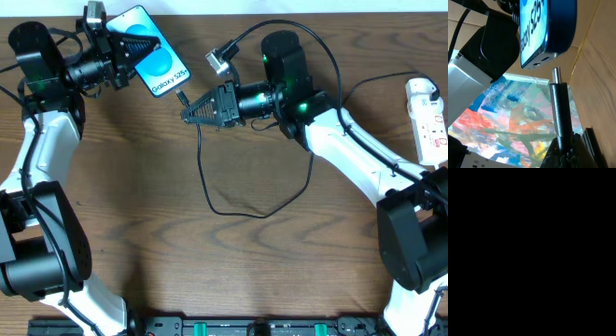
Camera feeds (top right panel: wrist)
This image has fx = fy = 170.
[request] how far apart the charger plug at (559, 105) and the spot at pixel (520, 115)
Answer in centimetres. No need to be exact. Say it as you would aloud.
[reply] ninety-nine centimetres
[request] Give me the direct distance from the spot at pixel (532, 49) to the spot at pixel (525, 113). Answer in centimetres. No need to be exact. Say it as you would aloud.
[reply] one hundred centimetres
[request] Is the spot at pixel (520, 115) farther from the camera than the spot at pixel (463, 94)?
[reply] yes
